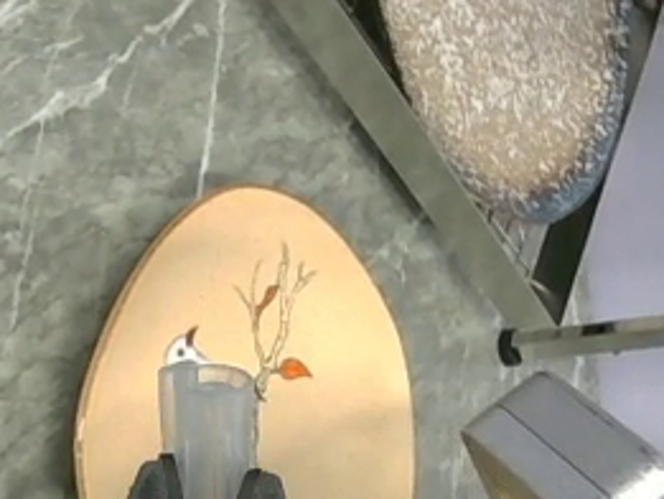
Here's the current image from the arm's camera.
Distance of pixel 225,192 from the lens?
About 38.2cm.

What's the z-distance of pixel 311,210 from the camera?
About 43.1cm.

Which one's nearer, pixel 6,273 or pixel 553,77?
Pixel 6,273.

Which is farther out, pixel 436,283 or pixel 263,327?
Pixel 436,283.

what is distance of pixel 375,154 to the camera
About 52.6cm.

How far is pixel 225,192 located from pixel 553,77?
About 30.0cm.

